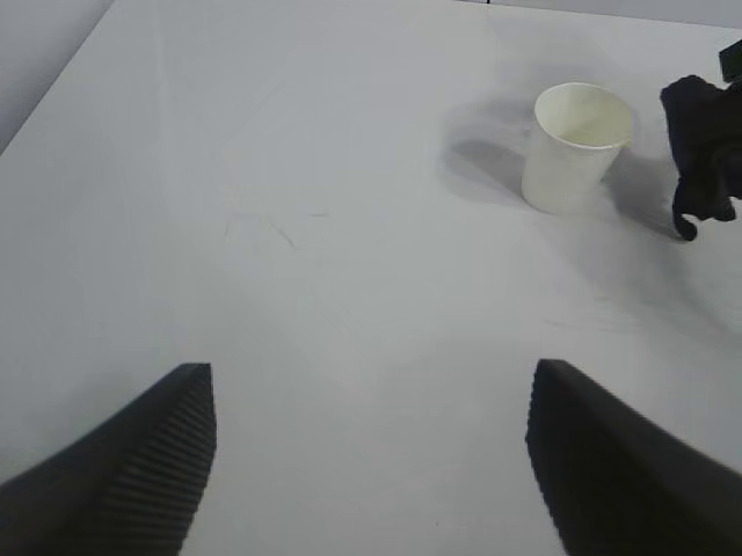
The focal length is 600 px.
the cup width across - 6.0 cm
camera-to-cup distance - 47.3 cm
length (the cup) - 9.5 cm
